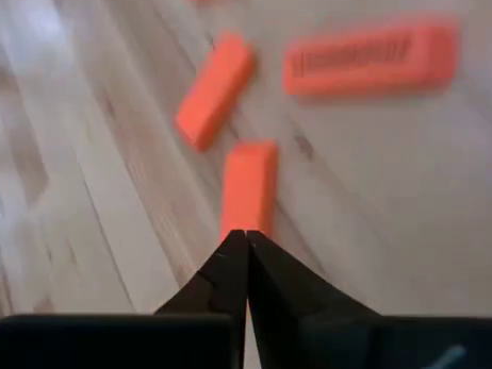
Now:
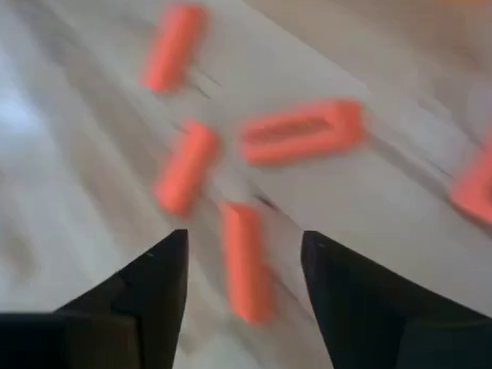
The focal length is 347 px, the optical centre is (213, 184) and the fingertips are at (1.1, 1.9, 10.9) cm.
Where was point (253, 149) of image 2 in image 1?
[298, 77]
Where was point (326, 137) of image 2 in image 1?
[401, 71]
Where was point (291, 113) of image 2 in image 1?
[357, 35]
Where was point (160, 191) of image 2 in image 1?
[179, 119]
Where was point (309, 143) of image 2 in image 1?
[375, 76]
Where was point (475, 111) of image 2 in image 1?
out of view
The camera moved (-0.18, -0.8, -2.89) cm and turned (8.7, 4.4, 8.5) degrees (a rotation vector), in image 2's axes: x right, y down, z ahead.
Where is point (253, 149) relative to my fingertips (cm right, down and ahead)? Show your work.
Same point in image 1: (298, 77)
Lens distortion: small
Without the rotation = (298, 77) rotated by (-8.7, -4.4, -8.5) degrees = (256, 125)
Shift in y = 125 - 149 = -24 px
Pixels from centre = 125 - 184 = -59 px
Depth = (focal length × move down - pixels from centre × move ahead) / shift = (347 × (-0.8) - (-59) × (-2.89)) / (-24) = (-277.6 - 170.51) / (-24) = -448.11 / (-24) = 18.7 cm
Right of the camera = (x - centre x) × depth / focal length = (253 - 213) × 18.7 / 347 = 2.2 cm
Down from the camera = (y - centre y) × depth / focal length = (149 - 184) × 18.7 / 347 = -1.9 cm
Offset = (right, down, depth) - fingertips = (2.2, -1.9, 18.7) - (1.1, 1.9, 10.9) = (1.1, -3.8, 7.8) cm
Is that point where the fingertips would close? no
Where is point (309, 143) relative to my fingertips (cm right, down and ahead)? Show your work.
Same point in image 1: (375, 76)
Lens distortion: small
Without the rotation = (375, 76) rotated by (-8.7, -4.4, -8.5) degrees = (326, 115)
Shift in y = 115 - 143 = -28 px
Pixels from centre = 115 - 184 = -69 px
Depth = (focal length × move down - pixels from centre × move ahead) / shift = (347 × (-0.8) - (-69) × (-2.89)) / (-28) = (-277.6 - 199.41) / (-28) = -477.01 / (-28) = 17.0 cm
Right of the camera = (x - centre x) × depth / focal length = (309 - 213) × 17.0 / 347 = 4.7 cm
Down from the camera = (y - centre y) × depth / focal length = (143 - 184) × 17.0 / 347 = -2.0 cm
Offset = (right, down, depth) - fingertips = (4.7, -2.0, 17.0) - (1.1, 1.9, 10.9) = (3.6, -3.9, 6.1) cm
Is that point where the fingertips would close? no
